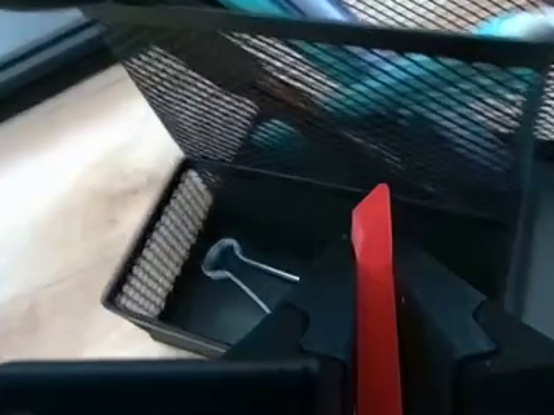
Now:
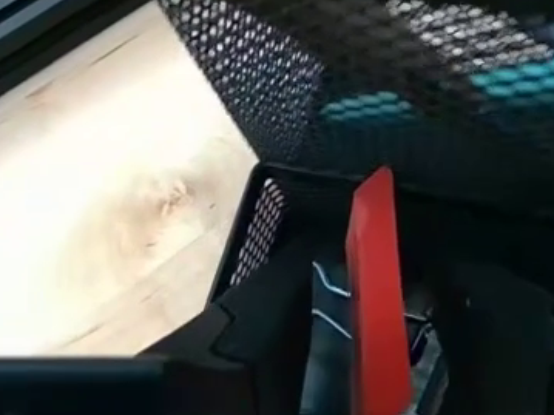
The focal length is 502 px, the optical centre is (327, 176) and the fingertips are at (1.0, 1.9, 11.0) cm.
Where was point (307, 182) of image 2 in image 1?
[218, 171]
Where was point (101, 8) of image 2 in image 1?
[99, 55]
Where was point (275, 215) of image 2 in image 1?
[196, 195]
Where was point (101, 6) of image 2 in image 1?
[99, 54]
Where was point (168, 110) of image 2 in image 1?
[142, 127]
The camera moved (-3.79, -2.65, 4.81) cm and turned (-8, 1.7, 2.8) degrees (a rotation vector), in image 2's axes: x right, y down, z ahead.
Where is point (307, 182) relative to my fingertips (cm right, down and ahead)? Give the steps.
In image 1: (218, 171)
Lens distortion: small
Corrected for the turn = (218, 171) rotated by (8, -1.7, -2.8) degrees = (199, 106)
Disparity in x = 199 − 307 = -108 px
Pixels from centre = 199 − 327 = -128 px
Depth = (focal length × move right − pixels from centre × move ahead) ÷ disparity = (502 × (-3.79) − (-128) × 4.81) ÷ (-108) = (-1902.58 − (-615.68)) ÷ (-108) = -1286.9 ÷ (-108) = 11.9 cm
Right of the camera = (x − centre x) × depth ÷ focal length = (307 − 327) × 11.9 ÷ 502 = -0.5 cm
Down from the camera = (y − centre y) × depth ÷ focal length = (182 − 176) × 11.9 ÷ 502 = 0.1 cm
Offset = (right, down, depth) − fingertips = (-0.5, 0.1, 11.9) − (1.0, 1.9, 11.0) = (-1.5, -1.8, 0.9) cm
Between the fingers? maybe
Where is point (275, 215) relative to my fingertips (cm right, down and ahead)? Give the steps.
In image 1: (196, 195)
Lens distortion: small
Corrected for the turn = (196, 195) rotated by (8, -1.7, -2.8) degrees = (179, 131)
Disparity in x = 179 − 275 = -96 px
Pixels from centre = 179 − 327 = -148 px
Depth = (focal length × move right − pixels from centre × move ahead) ÷ disparity = (502 × (-3.79) − (-148) × 4.81) ÷ (-96) = (-1902.58 − (-711.88)) ÷ (-96) = -1190.7 ÷ (-96) = 12.4 cm
Right of the camera = (x − centre x) × depth ÷ focal length = (275 − 327) × 12.4 ÷ 502 = -1.3 cm
Down from the camera = (y − centre y) × depth ÷ focal length = (215 − 176) × 12.4 ÷ 502 = 1.0 cm
Offset = (right, down, depth) − fingertips = (-1.3, 1.0, 12.4) − (1.0, 1.9, 11.0) = (-2.3, -0.9, 1.4) cm
Between the fingers? no
